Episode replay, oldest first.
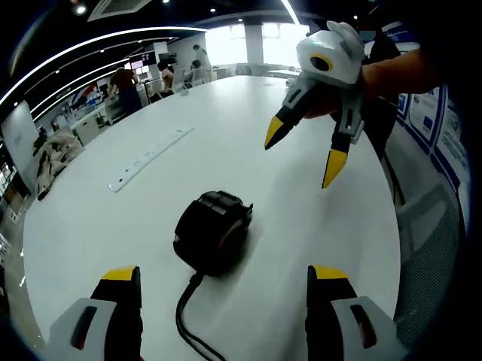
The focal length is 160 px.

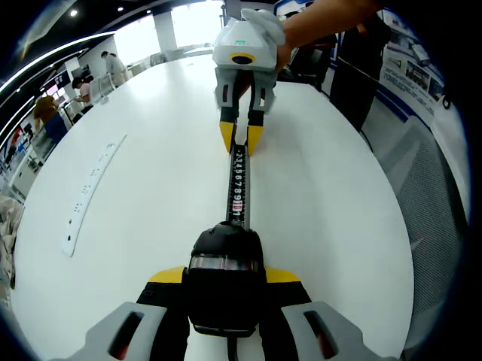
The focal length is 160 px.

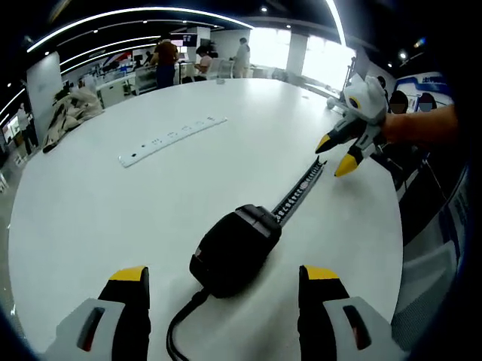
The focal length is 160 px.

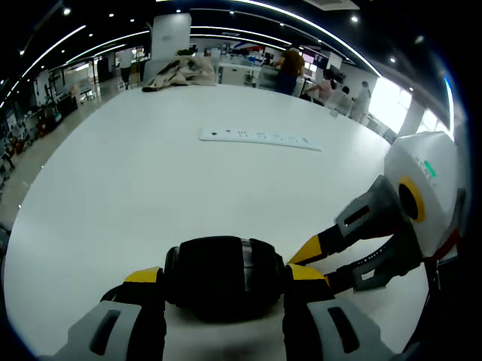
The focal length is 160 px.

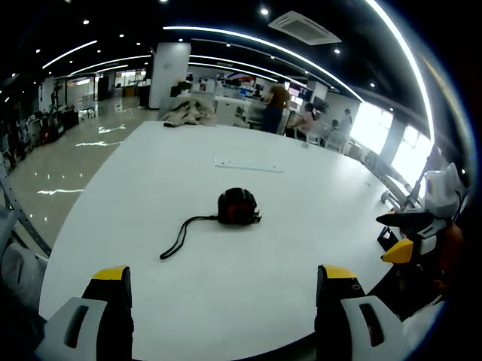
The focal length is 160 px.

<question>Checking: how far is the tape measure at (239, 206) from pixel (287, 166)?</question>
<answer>49.8 cm</answer>
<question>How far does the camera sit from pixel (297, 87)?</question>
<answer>282.8 cm</answer>
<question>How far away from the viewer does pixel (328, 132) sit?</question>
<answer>292.4 cm</answer>
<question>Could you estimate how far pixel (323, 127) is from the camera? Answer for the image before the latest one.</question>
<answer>50.7 cm</answer>
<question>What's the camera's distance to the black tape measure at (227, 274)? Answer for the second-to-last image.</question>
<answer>6.8 cm</answer>
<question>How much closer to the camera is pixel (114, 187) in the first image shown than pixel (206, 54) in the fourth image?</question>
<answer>332.9 cm</answer>
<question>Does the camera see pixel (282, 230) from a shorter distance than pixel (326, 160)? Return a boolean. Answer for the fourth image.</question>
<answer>True</answer>
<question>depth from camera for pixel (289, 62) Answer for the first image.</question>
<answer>307.6 cm</answer>
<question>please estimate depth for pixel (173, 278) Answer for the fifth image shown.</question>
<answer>24.7 cm</answer>
